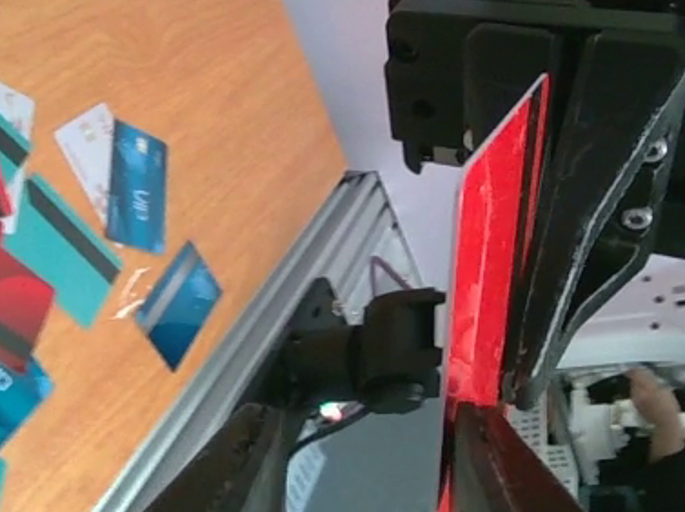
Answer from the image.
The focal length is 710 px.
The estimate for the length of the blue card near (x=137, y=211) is 0.083 m.
